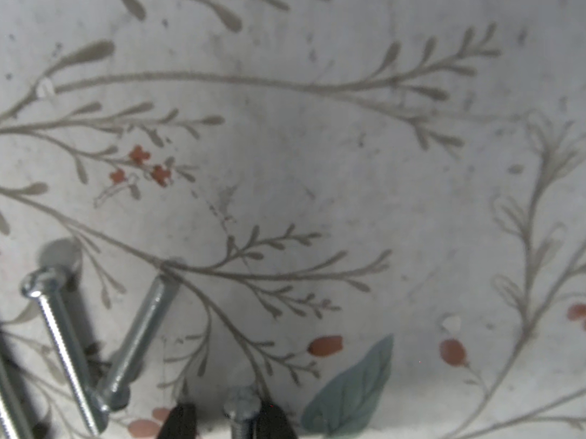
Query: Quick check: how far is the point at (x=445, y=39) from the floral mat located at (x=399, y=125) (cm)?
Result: 1.7 centimeters.
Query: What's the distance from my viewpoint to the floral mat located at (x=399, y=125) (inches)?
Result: 3.2 inches.
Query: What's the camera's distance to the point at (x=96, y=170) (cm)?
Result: 7.3 centimeters.
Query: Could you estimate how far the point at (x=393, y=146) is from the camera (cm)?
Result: 8.2 centimeters.
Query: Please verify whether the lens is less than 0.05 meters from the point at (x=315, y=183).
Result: No.
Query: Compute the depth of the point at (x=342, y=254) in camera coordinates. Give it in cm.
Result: 8.7 centimeters.
